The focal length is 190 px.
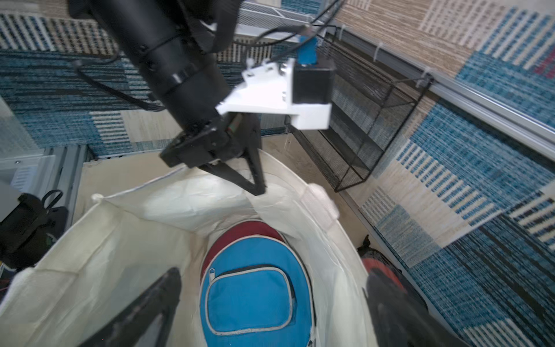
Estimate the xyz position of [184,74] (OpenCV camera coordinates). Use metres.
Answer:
(-0.072, -0.073, 0.156)

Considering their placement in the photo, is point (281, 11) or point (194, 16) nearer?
point (194, 16)

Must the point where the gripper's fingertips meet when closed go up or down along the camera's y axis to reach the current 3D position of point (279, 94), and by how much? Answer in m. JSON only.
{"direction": "up", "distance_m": 0.112}

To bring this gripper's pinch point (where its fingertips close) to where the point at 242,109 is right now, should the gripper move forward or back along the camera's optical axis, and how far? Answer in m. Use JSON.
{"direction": "forward", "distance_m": 0.075}

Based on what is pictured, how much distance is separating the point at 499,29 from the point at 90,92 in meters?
0.889

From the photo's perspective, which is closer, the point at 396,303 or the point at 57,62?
the point at 396,303

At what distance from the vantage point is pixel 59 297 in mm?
178

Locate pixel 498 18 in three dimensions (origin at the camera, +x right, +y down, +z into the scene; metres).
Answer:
(0.377, -0.241, 0.327)

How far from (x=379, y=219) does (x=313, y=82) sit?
1.887ft

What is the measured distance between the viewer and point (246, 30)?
528mm

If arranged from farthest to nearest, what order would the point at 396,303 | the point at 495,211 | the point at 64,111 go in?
the point at 64,111 → the point at 495,211 → the point at 396,303

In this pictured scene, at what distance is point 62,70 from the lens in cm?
46.6

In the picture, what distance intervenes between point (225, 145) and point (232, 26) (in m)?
0.086

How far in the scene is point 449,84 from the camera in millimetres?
375

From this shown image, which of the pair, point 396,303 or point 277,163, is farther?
point 277,163

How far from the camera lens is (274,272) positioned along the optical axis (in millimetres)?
306

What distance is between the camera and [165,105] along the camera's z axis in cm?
17.3

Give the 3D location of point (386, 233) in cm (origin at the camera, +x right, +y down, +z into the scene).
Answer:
(34.1, 17.3, 58.9)

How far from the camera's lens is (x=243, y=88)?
0.581 feet

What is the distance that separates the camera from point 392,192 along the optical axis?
1.820 ft

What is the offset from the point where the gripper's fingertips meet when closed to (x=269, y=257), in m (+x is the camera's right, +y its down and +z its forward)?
(-0.008, 0.079, 0.220)

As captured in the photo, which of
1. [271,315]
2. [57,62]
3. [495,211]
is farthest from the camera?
[57,62]

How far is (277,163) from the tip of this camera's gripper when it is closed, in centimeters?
15.0

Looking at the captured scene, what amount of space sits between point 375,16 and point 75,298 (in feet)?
2.426

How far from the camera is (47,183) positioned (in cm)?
48.9

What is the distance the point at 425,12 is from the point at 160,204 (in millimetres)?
605
